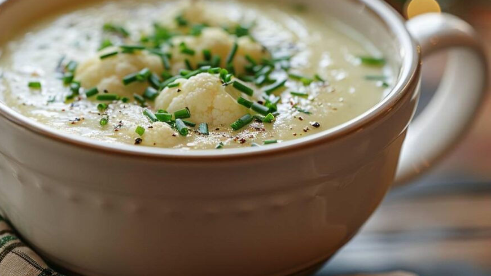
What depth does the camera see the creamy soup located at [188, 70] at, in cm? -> 27.9 cm
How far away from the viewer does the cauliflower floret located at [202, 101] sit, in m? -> 0.255 m
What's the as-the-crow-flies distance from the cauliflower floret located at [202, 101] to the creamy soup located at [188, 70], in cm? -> 2.6 cm
